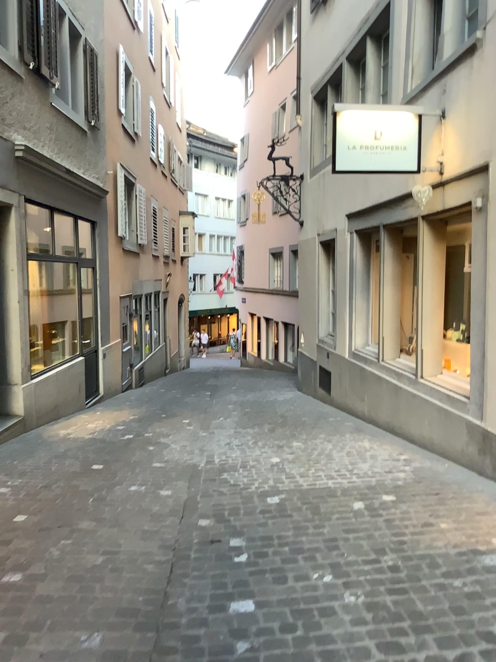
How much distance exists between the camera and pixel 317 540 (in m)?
3.20

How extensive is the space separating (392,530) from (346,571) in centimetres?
64

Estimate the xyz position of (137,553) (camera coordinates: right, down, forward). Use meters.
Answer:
(-0.61, 1.28, 3.05)

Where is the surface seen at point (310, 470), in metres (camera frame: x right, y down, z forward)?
(0.54, 1.26, 4.68)

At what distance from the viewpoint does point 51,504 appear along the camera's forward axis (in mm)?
3789

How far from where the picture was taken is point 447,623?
2.29 metres

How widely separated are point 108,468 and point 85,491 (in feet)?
2.15

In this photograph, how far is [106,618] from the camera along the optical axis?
7.81ft

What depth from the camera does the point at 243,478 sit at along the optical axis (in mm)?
4504

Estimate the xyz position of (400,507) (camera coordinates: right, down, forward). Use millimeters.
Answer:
(1045, 1245, 3725)

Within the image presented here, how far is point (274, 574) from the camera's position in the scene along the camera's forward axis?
280 cm

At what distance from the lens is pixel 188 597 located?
2588 mm

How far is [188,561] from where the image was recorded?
2971 millimetres

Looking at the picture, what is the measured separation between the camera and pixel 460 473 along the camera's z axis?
448cm

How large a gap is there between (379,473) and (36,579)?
2.84 m
